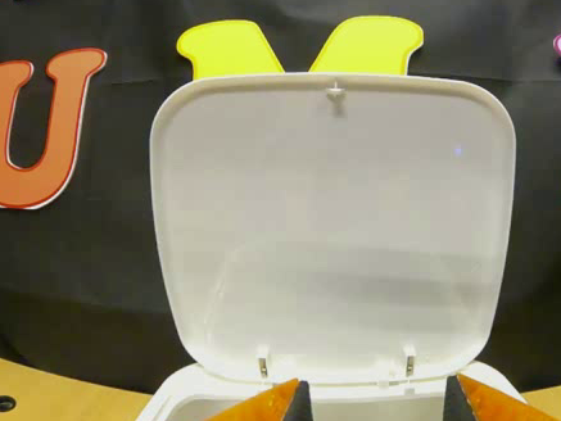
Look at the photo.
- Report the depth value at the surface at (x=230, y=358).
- 224 millimeters
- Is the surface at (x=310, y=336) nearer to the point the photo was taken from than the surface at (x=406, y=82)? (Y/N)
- N
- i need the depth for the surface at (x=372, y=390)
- 209 millimeters
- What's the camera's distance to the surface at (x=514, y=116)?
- 468 millimeters
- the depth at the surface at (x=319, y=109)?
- 186 millimeters
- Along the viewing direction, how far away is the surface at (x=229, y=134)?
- 193 millimeters
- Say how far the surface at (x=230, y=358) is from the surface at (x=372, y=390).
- 84 millimeters
